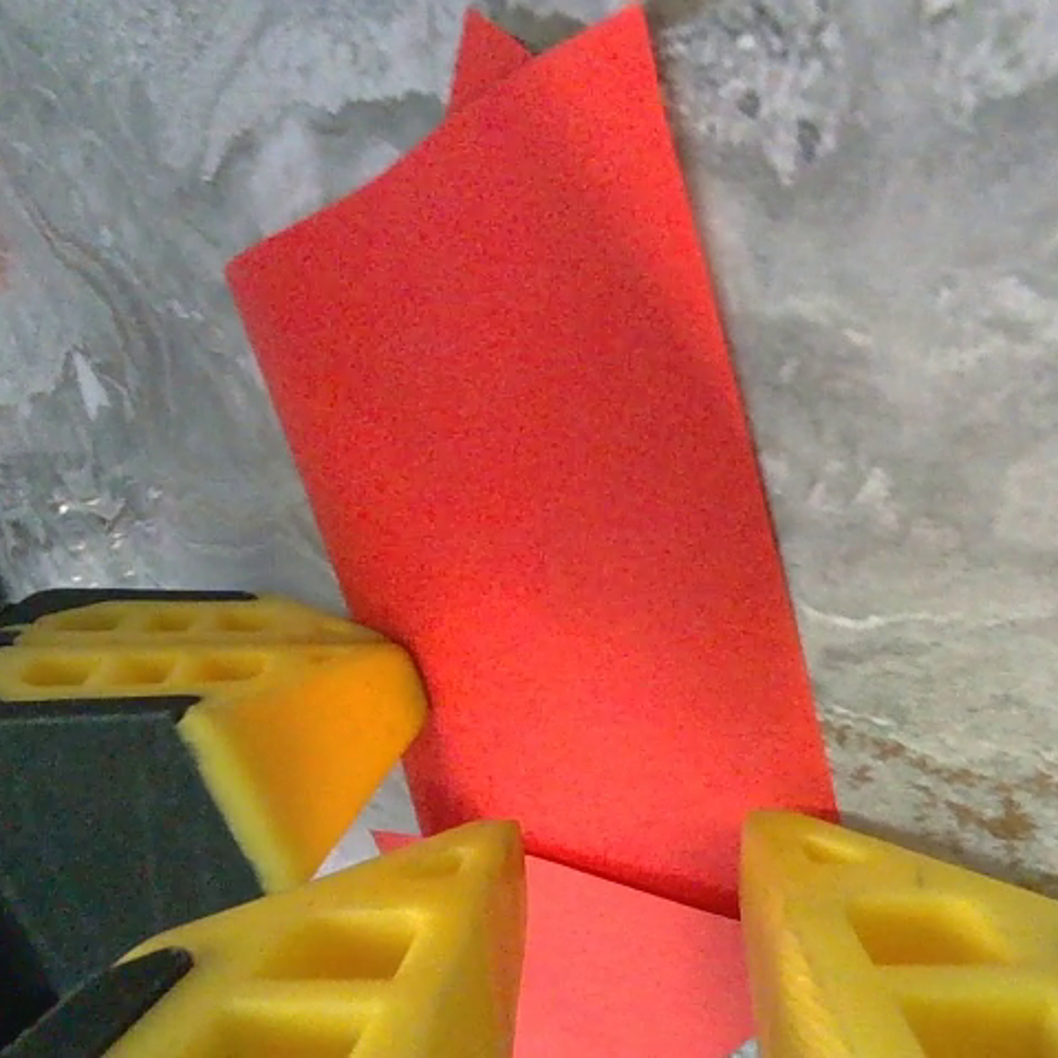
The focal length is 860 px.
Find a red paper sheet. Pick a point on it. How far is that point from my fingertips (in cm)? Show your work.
Where the fingertips would meet: at (634, 855), depth: about 9.3 cm
Red paper sheet: at (486, 336), depth: about 10.8 cm
Ahead = object depth - fingertip depth = 10.8 - 9.3 = 1.5 cm
Right of the fingertips: about -1.9 cm
Down from the fingertips: about -6.0 cm
Total distance = sqrt(ahead^2 + right^2 + down^2) = sqrt(1.5^2 + (-1.9)^2 + (-6.0)^2) = 6.5 cm
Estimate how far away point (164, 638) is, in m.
0.140
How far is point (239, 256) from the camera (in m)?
0.146
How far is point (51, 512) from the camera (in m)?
0.304
